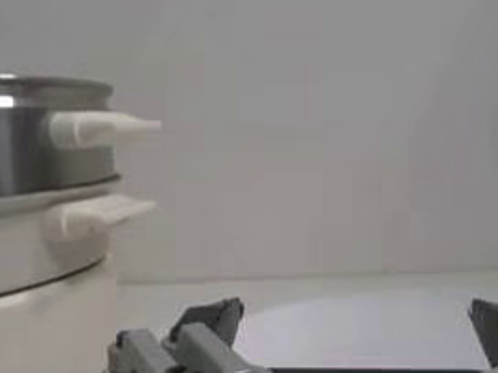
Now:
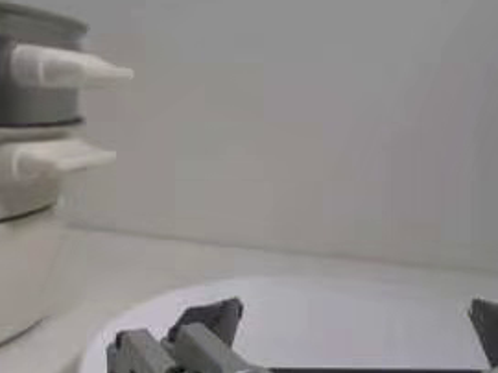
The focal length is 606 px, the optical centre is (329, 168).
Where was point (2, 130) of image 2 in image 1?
[48, 193]
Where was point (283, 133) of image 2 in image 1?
[309, 161]
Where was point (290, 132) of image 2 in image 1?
[315, 158]
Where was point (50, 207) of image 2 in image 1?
[101, 261]
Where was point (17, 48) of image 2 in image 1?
[53, 117]
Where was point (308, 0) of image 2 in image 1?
[314, 31]
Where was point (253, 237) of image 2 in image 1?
[295, 265]
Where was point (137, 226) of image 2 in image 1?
[183, 271]
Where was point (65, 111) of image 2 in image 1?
[103, 168]
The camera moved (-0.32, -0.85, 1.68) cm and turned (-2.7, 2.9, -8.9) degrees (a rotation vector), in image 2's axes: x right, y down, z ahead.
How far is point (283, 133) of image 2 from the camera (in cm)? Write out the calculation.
Same point in image 1: (309, 161)
Lens distortion: small
Without the rotation = (309, 161) rotated by (2.7, -2.9, 8.9) degrees = (282, 127)
Shift in y = 127 - 133 = -6 px, too small to triangulate
Estimated depth ≈ 70.1 cm
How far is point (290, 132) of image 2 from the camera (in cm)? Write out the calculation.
Same point in image 1: (315, 158)
Lens distortion: small
Without the rotation = (315, 158) rotated by (2.7, -2.9, 8.9) degrees = (288, 125)
Shift in y = 125 - 132 = -7 px, too small to triangulate
Estimated depth ≈ 70.0 cm
